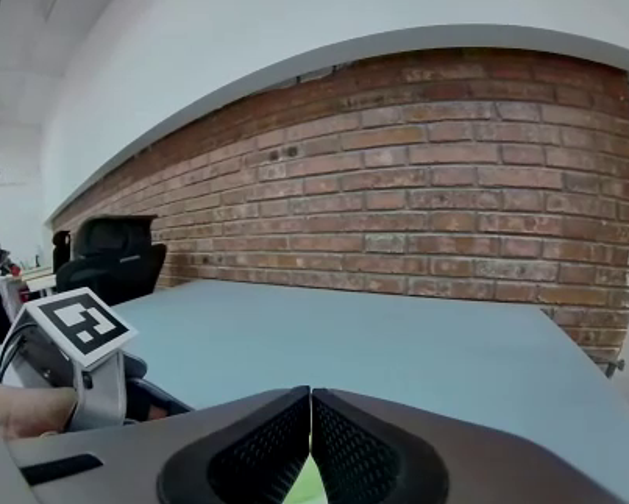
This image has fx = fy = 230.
How much is the distance from point column 506, row 322 to the brick wall seen at column 434, row 181, in cm? Return JSON. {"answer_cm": 37.3}
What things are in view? A brick wall, a pale blue tabletop, a black chair, a hand, a black-and-white square marker and gripper fingers are in view.
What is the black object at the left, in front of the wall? A black chair
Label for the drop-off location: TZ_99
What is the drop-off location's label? TZ_99
How far is the brick wall seen at column 434, row 181 from where the picture was taken, in cm? Return JSON. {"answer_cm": 55.7}
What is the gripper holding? The gripper doesn't appear to be holding anything; its fingers are closed together.
